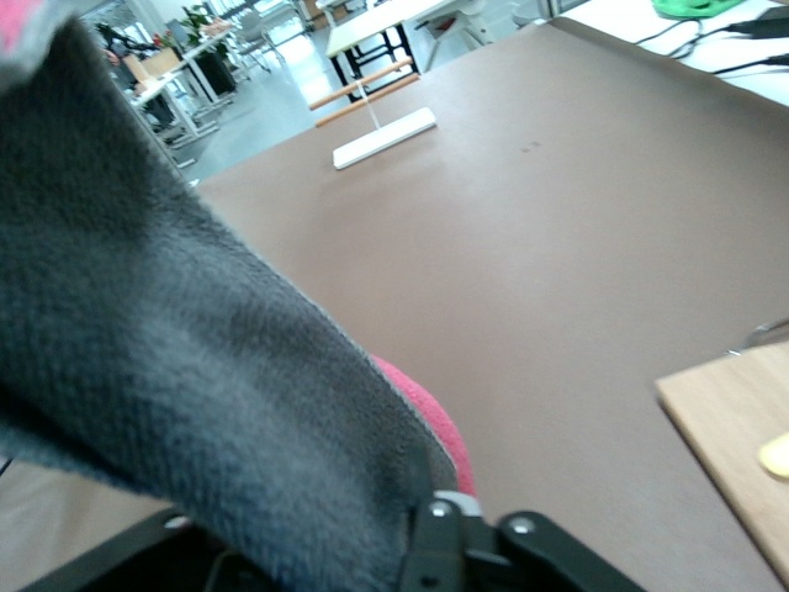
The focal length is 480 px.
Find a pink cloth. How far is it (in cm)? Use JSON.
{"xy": [439, 419], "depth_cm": 17.2}
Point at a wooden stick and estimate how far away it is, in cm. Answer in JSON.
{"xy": [347, 89], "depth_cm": 97.4}
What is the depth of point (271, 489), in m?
0.105
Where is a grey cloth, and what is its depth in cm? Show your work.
Pixel: (170, 373)
Endpoints: (46, 464), (271, 269)
Size in the image = √((271 − 46)² + (464 − 269)²) = 298 px
Real size ≈ 6.7 cm
Depth = focal length × real size ÷ size in the image = 480 × 6.7 ÷ 298 = 10.8 cm
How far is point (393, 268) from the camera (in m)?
0.654
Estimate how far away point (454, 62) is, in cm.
123.3
